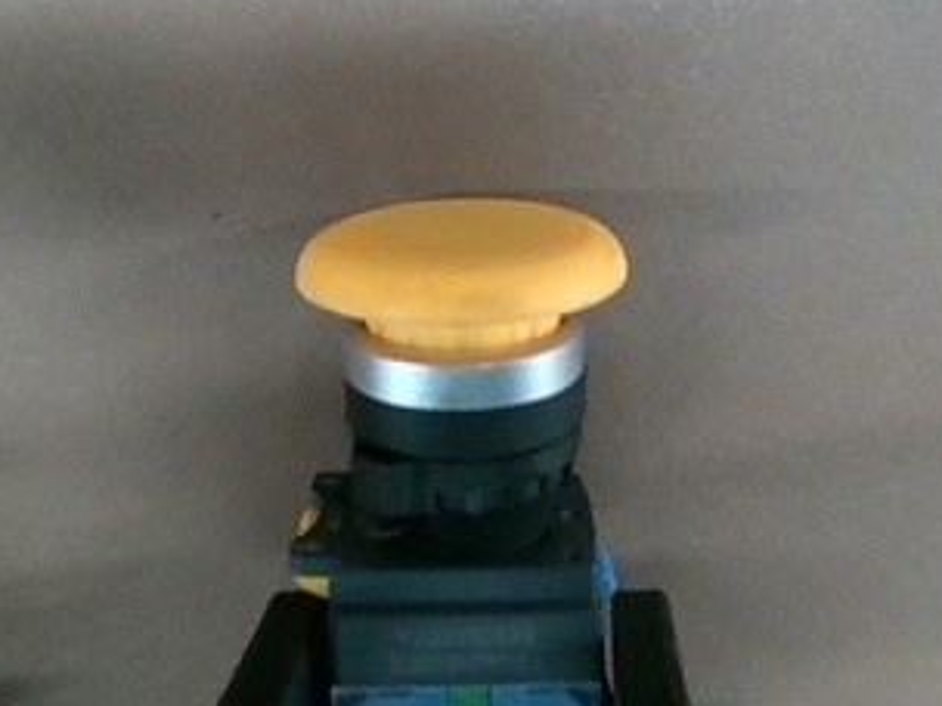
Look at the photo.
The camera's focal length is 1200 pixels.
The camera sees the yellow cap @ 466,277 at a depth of 14 cm.
